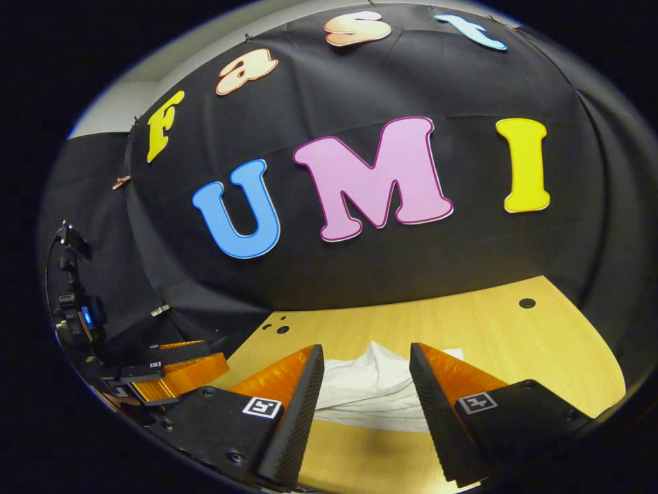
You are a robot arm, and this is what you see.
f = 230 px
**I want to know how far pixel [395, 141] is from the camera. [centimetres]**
46.1 cm

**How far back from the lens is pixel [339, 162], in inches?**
20.1 in

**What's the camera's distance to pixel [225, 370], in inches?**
9.6 in

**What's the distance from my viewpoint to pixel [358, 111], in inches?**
17.6 in

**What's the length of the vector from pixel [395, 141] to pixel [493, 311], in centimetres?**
58.9 cm

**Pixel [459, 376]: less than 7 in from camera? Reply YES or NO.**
YES

